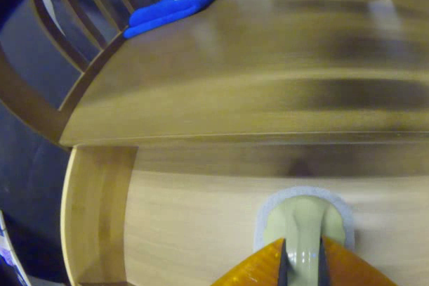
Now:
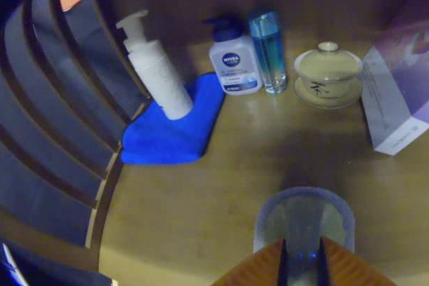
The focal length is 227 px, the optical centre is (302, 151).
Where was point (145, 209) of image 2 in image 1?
[133, 58]
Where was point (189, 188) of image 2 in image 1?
[183, 29]
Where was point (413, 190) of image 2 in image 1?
[414, 17]
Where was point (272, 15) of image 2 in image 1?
out of view
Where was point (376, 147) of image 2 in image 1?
out of view
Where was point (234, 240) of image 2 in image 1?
[214, 47]
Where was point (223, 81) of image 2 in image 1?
out of view
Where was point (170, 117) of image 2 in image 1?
out of view
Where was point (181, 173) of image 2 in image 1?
[179, 25]
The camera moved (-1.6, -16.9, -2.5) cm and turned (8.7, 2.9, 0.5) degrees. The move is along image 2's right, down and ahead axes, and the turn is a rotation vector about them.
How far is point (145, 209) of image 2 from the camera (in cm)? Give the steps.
Match in image 1: (133, 58)
Lens distortion: too large to triangulate
Depth by eye ≈ 20.8 cm
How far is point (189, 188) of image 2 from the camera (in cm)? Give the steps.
Match in image 1: (183, 29)
Lens distortion: too large to triangulate
Depth by eye ≈ 22.5 cm
